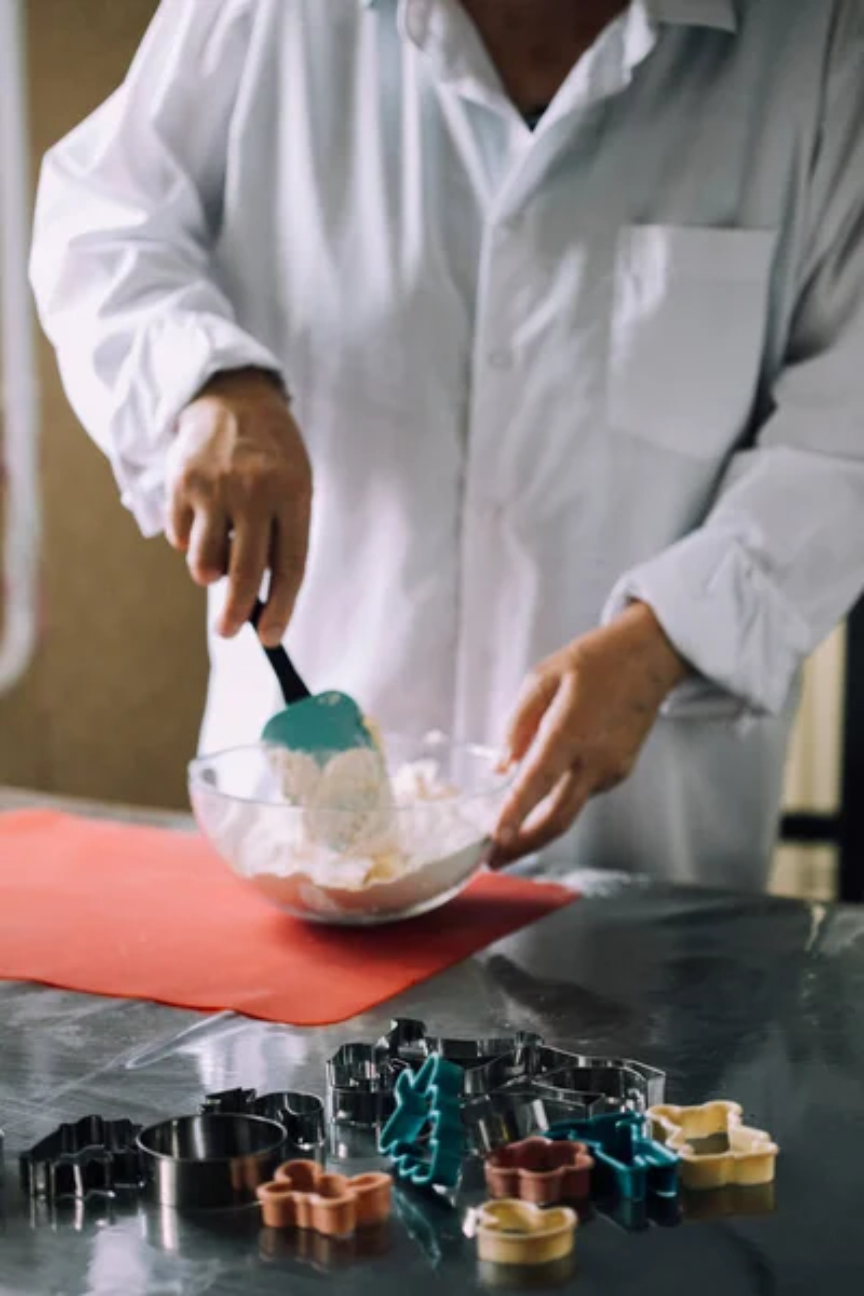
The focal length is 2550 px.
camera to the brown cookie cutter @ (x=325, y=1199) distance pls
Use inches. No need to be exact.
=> 47 inches
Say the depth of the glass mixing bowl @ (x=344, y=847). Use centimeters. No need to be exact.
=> 162 centimeters
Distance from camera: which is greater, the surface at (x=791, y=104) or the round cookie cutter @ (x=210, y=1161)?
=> The surface at (x=791, y=104)
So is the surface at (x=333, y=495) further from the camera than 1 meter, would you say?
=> Yes
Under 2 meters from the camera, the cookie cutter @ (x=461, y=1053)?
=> Yes
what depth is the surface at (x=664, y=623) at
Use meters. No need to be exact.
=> 1.76 meters
